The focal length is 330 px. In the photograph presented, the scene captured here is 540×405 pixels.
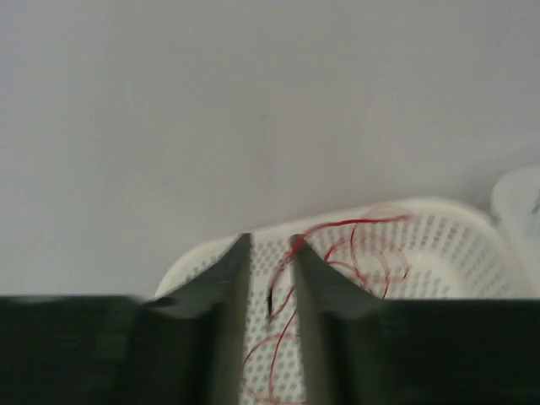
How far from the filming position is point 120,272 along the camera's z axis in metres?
0.392

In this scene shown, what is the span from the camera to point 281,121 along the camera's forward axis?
26.0 centimetres

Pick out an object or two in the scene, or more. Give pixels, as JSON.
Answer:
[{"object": "thin red wire", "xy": [371, 221]}]

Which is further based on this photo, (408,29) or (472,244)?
(472,244)

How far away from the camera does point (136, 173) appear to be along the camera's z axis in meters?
0.276

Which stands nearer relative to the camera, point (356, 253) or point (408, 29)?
point (408, 29)

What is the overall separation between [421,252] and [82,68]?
0.363 m

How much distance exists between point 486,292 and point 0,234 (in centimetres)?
46.7

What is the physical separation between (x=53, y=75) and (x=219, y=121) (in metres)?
0.108

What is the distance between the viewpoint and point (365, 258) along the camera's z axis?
0.387 meters

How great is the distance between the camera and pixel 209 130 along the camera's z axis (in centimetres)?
25.5

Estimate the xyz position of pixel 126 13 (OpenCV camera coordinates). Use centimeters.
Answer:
(-8.2, -10.7, 18.2)

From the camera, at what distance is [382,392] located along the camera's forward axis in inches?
1.55

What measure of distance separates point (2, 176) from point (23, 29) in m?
0.128

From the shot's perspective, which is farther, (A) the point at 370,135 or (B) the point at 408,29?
(A) the point at 370,135

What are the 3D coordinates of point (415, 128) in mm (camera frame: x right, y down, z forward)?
(126, -67, 292)

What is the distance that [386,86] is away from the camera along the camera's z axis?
251mm

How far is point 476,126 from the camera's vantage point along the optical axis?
0.302 m
